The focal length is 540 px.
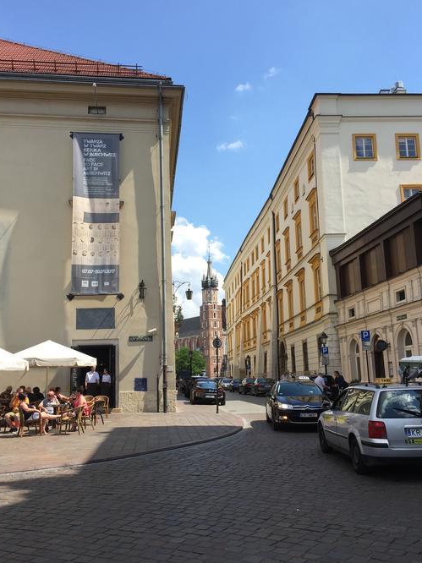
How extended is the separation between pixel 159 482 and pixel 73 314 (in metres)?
14.0

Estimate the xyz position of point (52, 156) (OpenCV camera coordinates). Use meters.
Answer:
(-6.85, -5.37, 23.01)

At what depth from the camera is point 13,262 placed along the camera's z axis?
21.9 m

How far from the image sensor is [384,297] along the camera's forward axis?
87.3 feet

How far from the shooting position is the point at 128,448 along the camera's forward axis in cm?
1198

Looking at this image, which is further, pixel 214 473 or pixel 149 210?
pixel 149 210

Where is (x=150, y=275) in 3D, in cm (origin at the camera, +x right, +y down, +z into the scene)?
(-252, -27, 2248)

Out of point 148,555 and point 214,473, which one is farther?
point 214,473

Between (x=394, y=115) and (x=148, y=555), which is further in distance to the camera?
(x=394, y=115)

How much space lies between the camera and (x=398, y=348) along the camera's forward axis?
2522 cm

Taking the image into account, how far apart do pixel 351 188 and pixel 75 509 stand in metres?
29.9

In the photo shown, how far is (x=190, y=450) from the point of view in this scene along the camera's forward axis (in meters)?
11.9

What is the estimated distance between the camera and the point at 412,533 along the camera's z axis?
5.56 meters

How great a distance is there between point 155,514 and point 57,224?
17.7m

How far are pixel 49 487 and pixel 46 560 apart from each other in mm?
3649

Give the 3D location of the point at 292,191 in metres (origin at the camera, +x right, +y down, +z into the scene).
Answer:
(6.58, -7.30, 43.46)

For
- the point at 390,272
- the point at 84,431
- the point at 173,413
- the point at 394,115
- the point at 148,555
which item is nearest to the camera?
the point at 148,555

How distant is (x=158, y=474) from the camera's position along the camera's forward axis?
9.19m

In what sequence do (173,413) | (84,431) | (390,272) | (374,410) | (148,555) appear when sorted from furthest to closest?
(390,272) → (173,413) → (84,431) → (374,410) → (148,555)

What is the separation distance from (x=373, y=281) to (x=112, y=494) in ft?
75.3

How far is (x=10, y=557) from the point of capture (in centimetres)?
507

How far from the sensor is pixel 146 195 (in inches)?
913

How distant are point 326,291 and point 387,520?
27670 mm
